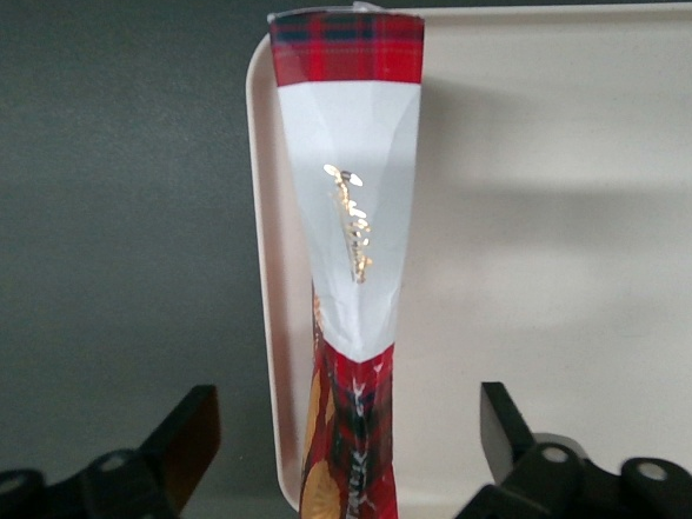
axial distance tip to the off-white tray seen at (589, 248) (cm): 7.5
offset from gripper axis to the red cookie box seen at (353, 190) (cm): 0.5 right / 7.3 up
the off-white tray seen at (589, 248) L/R: right
the red cookie box seen at (353, 190) depth estimate (cm): 11.4
